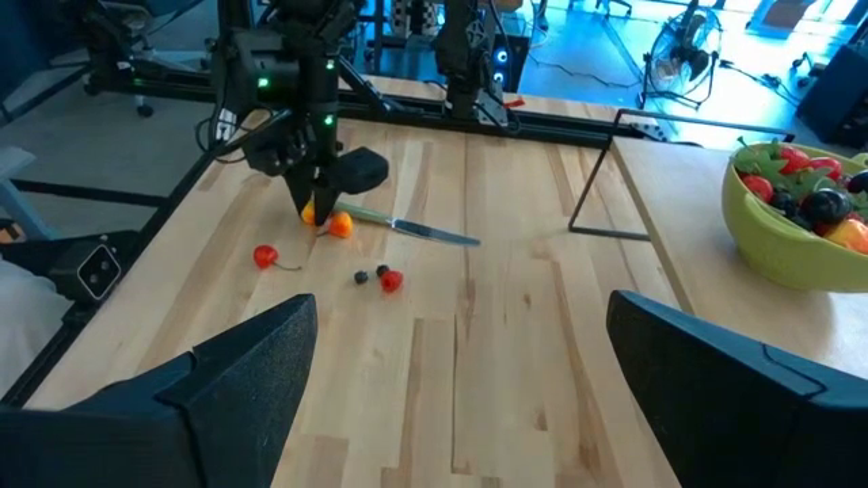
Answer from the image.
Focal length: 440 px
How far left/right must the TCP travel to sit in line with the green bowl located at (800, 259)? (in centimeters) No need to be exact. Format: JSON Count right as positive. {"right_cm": 24}
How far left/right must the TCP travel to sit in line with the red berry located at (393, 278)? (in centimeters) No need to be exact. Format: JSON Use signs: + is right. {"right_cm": -5}
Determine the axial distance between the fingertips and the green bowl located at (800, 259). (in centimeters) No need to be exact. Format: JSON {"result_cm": 18}
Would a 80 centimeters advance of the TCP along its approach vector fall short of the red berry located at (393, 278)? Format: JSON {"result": false}
